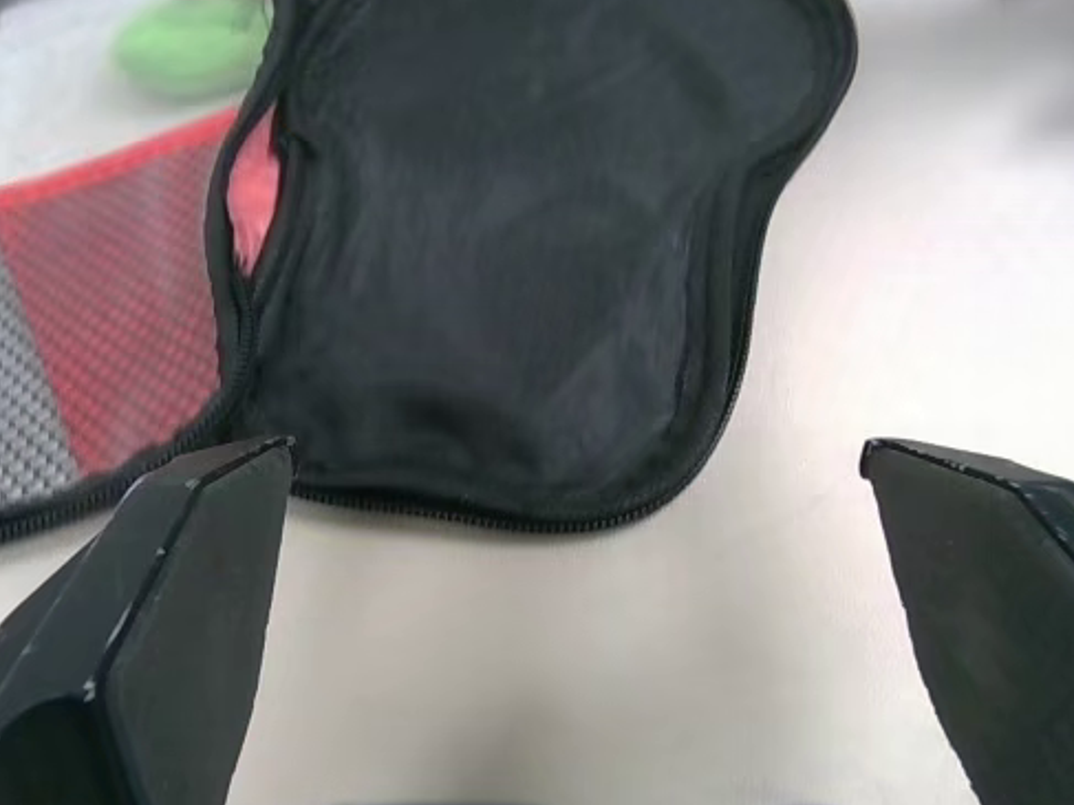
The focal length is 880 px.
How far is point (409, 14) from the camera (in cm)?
29.7
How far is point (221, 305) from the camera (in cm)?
21.1
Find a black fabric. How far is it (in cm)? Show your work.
Position in the image: (559, 102)
Edge pixels: (292, 170), (764, 240)
Apparent size = √((764 - 292)² + (240 - 170)²) = 477 px
Physical size ≈ 12.8 cm
Depth = focal length · physical size / apparent size = 880 · 12.8 / 477 = 23.6 cm
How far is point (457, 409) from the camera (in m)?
0.20
